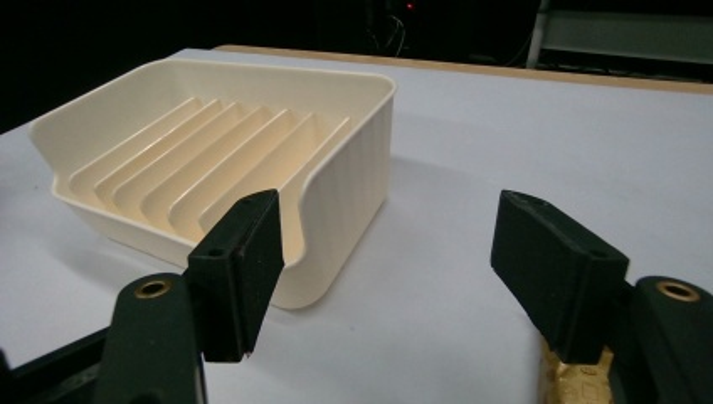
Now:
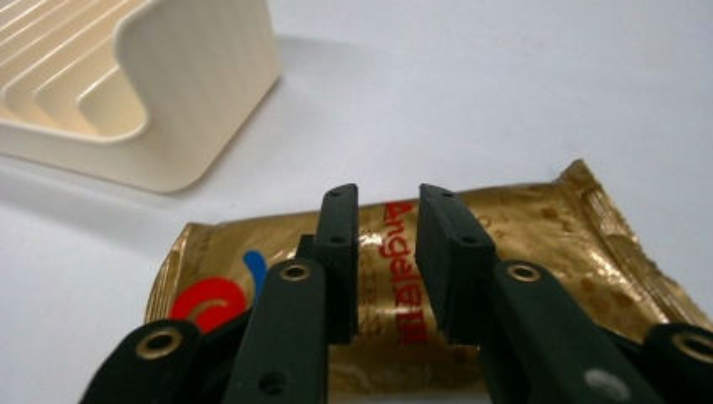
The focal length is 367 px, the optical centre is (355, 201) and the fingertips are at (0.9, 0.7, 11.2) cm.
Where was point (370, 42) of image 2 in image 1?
[467, 169]
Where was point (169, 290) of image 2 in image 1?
out of view
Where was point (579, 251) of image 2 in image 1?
out of view
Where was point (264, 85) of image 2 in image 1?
[376, 206]
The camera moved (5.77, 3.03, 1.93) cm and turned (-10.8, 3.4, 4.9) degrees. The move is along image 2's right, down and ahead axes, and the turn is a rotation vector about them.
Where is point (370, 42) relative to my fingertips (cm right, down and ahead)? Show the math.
Match in image 1: (467, 169)
Lens distortion: small
Without the rotation = (467, 169) rotated by (10.8, -3.4, -4.9) degrees = (441, 90)
Shift in x = 441 − 370 = 71 px
Pixels from centre = 441 − 355 = 86 px
Depth = (focal length × move right − pixels from centre × move ahead) ÷ shift = (367 × 5.77 − 86 × 1.93) ÷ 71 = (2117.59 − 165.98) ÷ 71 = 1951.61 ÷ 71 = 27.5 cm
Right of the camera = (x − centre x) × depth ÷ focal length = (370 − 355) × 27.5 ÷ 367 = 1.1 cm
Down from the camera = (y − centre y) × depth ÷ focal length = (42 − 201) × 27.5 ÷ 367 = -11.9 cm
From the fingertips = (right, down, depth) − fingertips = (1.1, -11.9, 27.5) − (0.9, 0.7, 11.2) = (0.2, -12.6, 16.3) cm
Between the fingers? no
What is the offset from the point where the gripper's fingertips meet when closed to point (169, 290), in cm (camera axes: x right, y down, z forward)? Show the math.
Match in image 1: out of view, so can't triangulate
Estimated depth ≈ 13.8 cm
Right of the camera = (x − centre x) × depth ÷ focal length = (169 − 355) × 13.8 ÷ 367 = -7.0 cm
Down from the camera = (y − centre y) × depth ÷ focal length = (290 − 201) × 13.8 ÷ 367 = 3.3 cm
From the fingertips = (right, down, depth) − fingertips = (-7.0, 3.3, 13.8) − (0.9, 0.7, 11.2) = (-7.9, 2.6, 2.6) cm
Between the fingers? no
